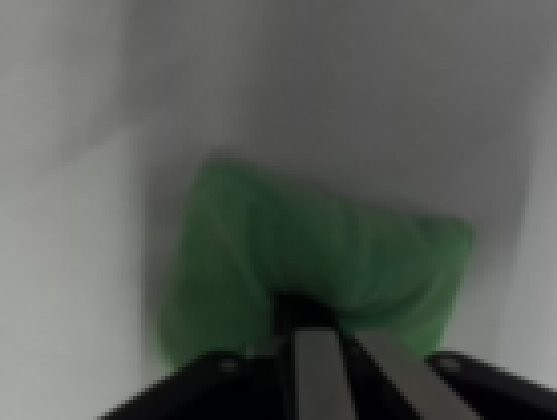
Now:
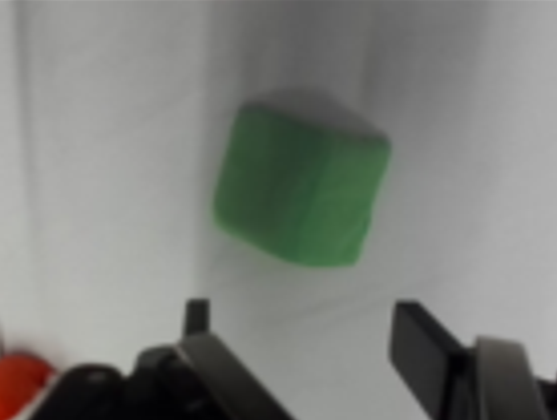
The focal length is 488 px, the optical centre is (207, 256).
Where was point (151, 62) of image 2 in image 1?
[48, 74]
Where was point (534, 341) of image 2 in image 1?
out of view
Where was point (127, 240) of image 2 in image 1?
[10, 388]
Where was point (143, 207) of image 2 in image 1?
[38, 332]
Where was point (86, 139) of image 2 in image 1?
out of view
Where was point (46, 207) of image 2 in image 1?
out of view
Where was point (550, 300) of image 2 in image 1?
out of view
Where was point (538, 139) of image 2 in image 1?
out of view
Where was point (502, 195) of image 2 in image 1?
out of view
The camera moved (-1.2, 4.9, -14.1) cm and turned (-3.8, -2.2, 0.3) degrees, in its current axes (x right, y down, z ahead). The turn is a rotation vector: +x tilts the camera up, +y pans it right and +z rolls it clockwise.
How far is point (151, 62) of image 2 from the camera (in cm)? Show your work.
In image 1: (48, 74)
Lens distortion: small
With the camera's turn undone = (48, 74) rotated by (3.8, 2.2, -0.3) degrees = (63, 39)
Shift in x = 63 - 151 = -88 px
Pixels from centre = 63 - 207 = -144 px
Depth = (focal length × move right - pixels from centre × move ahead) / shift = (488 × (-1.2) - (-144) × (-14.1)) / (-88) = (-585.6 - 2030.4) / (-88) = -2616 / (-88) = 29.7 cm
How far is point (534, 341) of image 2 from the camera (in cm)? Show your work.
In image 1: out of view, so can't triangulate
Depth by eye ≈ 33.9 cm
